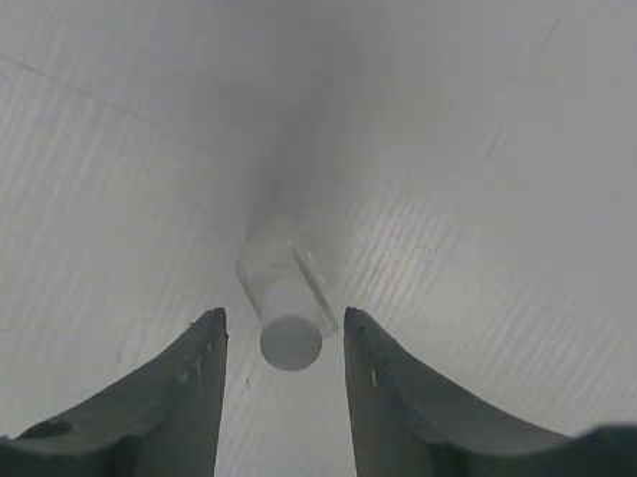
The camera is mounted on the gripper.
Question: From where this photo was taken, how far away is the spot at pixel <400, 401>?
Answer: 0.087 metres

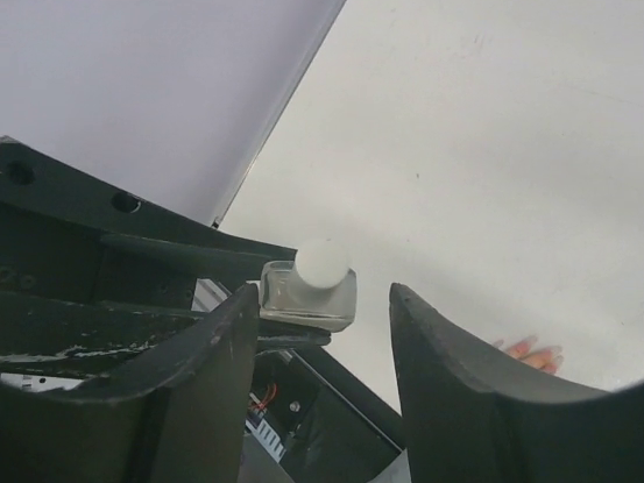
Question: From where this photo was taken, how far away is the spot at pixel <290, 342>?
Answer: 0.170 metres

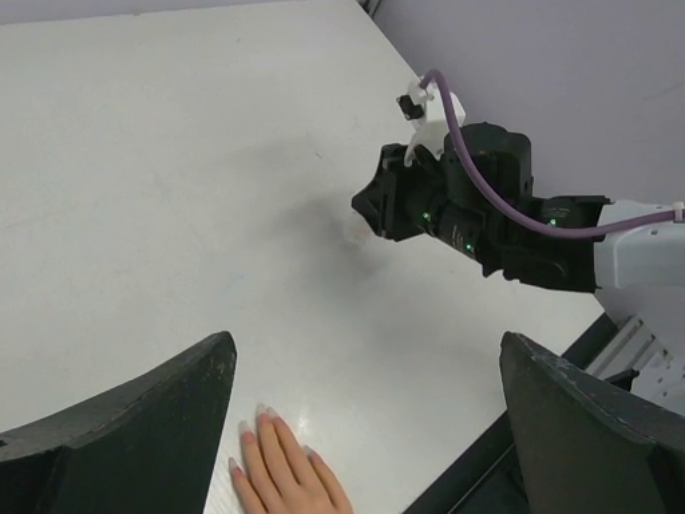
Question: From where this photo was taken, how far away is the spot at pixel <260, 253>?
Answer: 0.609 metres

